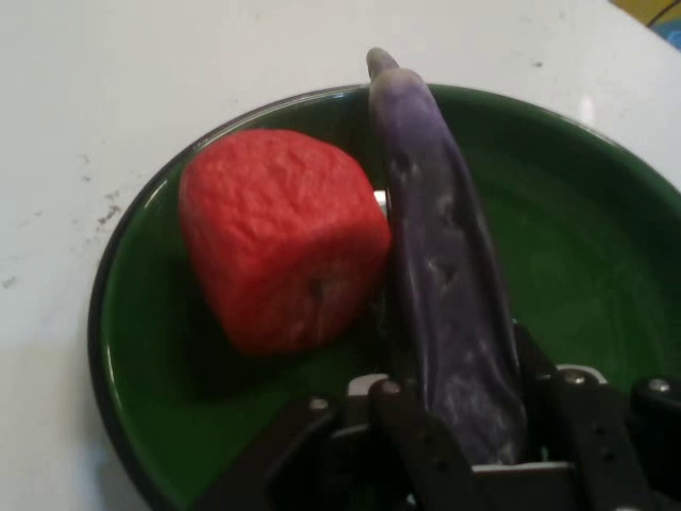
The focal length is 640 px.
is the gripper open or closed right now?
The gripper looks partly open, with its fingers on either side of the purple item.
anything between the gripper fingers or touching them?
a long purple eggplant
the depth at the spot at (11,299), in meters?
Around 0.247 m.
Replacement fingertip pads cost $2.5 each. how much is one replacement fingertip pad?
$2.5
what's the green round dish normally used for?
holding or serving food
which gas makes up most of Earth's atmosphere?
nitrogen
